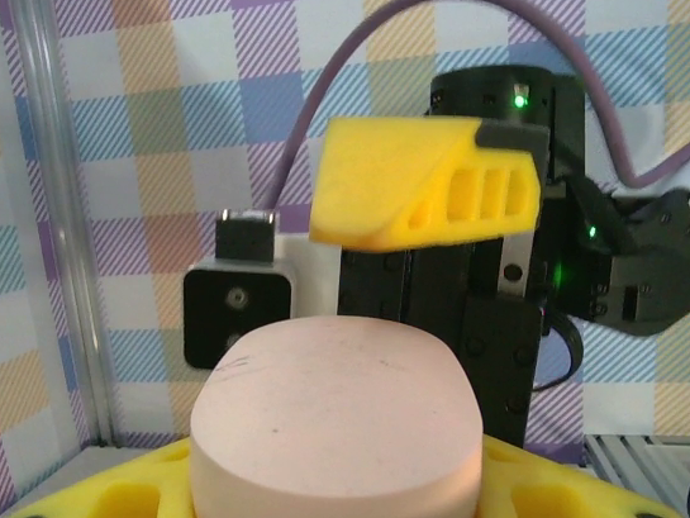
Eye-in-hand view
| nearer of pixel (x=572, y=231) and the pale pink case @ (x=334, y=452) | the pale pink case @ (x=334, y=452) |
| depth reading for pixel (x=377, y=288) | 17.2 centimeters |
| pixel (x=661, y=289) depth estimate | 22.9 centimeters |
